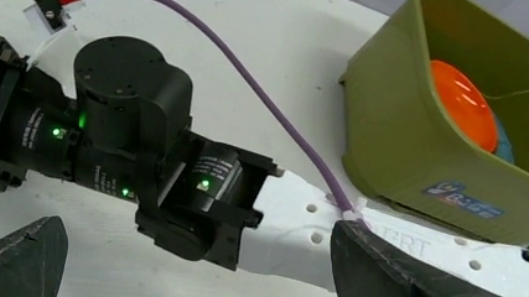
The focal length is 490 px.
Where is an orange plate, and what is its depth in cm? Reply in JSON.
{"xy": [461, 97], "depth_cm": 66.0}
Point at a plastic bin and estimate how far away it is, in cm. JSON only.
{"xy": [409, 157], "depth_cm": 54.7}
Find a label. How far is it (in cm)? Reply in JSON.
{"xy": [450, 192], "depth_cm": 57.8}
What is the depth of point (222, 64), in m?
0.61
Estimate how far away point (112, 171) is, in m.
0.34
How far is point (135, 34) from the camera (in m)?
0.56
